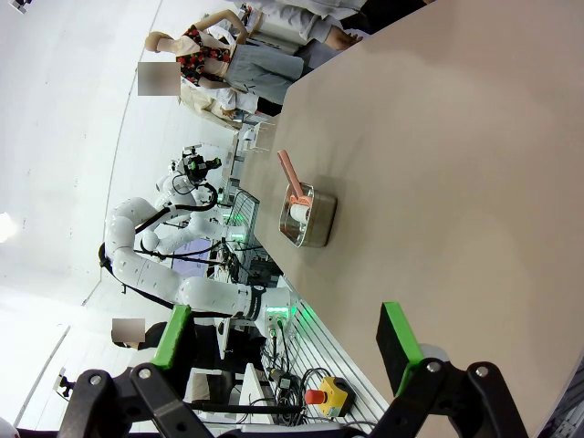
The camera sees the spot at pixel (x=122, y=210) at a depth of 100.5 cm.
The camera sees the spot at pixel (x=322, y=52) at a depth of 398.5 cm.
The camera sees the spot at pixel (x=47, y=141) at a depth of 353.0 cm.
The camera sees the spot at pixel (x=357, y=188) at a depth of 58.5 cm.
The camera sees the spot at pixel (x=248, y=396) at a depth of 133.9 cm.
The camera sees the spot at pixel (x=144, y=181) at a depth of 415.7 cm.
